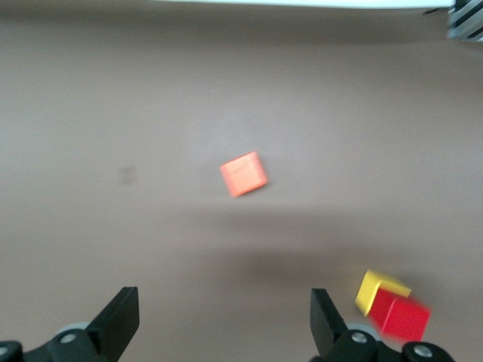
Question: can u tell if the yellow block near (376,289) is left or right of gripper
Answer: Right

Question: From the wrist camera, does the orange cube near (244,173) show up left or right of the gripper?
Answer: Right

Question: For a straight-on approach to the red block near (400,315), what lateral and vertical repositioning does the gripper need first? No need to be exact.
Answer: 209 millimeters to the right; 123 millimeters down

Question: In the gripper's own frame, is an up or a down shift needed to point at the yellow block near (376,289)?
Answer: Down

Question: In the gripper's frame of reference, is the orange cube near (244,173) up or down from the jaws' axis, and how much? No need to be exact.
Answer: 56 millimeters up

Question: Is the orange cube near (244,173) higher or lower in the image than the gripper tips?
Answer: Higher

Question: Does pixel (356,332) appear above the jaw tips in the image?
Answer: No

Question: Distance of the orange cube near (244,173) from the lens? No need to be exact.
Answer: 420 millimeters

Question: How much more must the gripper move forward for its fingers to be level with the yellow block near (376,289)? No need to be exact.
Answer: 246 millimeters

